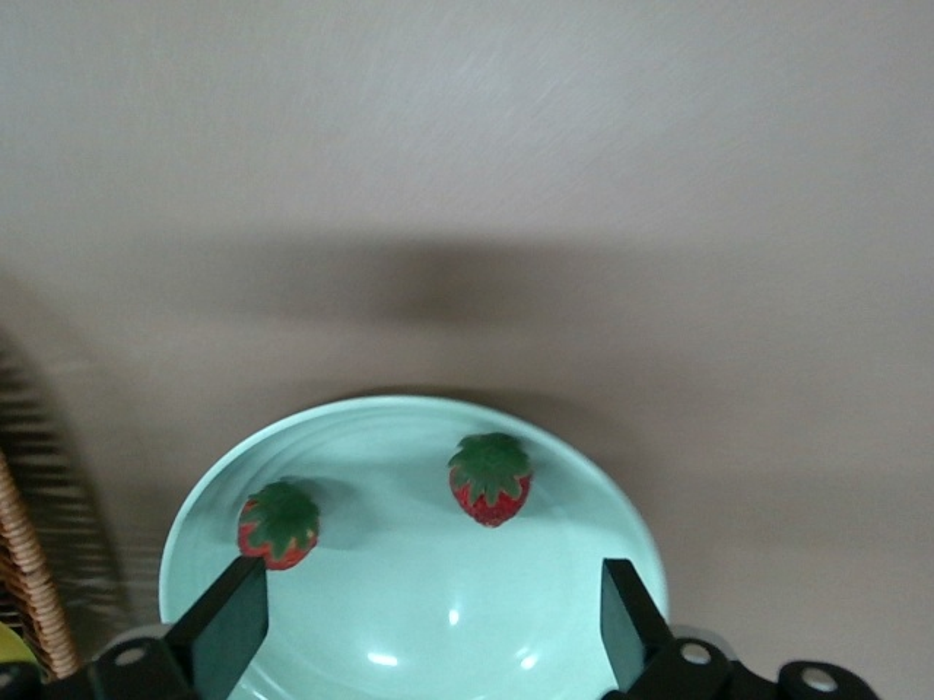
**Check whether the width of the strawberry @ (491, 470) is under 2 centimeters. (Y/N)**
N.

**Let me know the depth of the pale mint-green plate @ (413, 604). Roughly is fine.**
~25 centimeters.

